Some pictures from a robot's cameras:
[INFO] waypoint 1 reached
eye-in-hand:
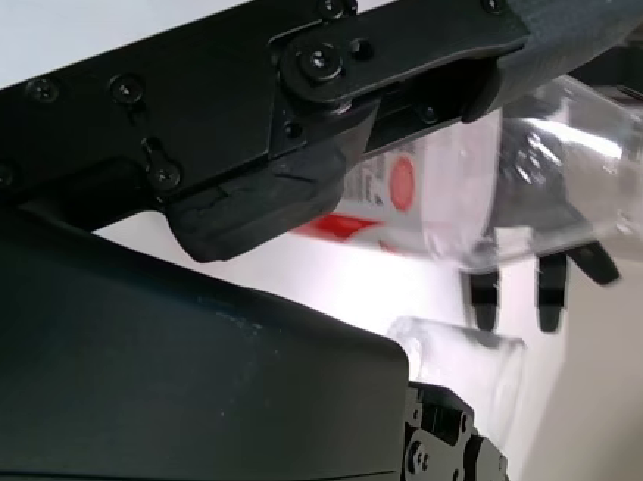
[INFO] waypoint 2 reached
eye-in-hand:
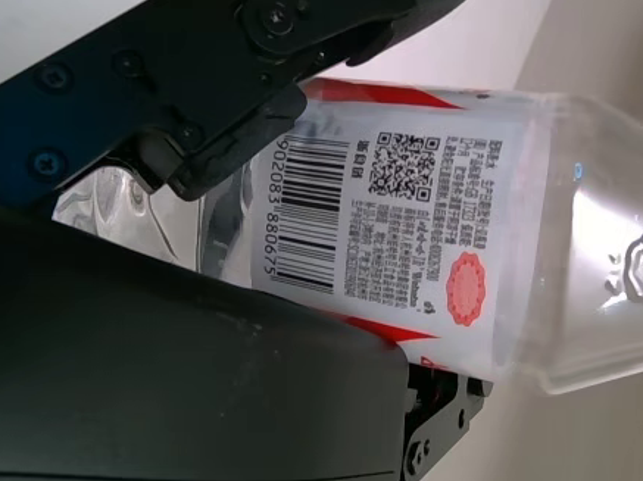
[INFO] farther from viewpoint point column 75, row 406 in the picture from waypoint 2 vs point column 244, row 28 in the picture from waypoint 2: point column 244, row 28 in the picture from waypoint 2
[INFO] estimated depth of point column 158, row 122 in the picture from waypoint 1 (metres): 0.071
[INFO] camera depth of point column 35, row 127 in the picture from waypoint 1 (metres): 0.069
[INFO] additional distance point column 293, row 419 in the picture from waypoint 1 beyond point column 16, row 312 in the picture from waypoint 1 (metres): 0.023
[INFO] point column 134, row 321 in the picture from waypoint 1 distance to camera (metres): 0.061
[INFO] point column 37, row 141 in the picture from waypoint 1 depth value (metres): 0.069
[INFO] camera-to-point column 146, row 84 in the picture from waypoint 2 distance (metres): 0.074
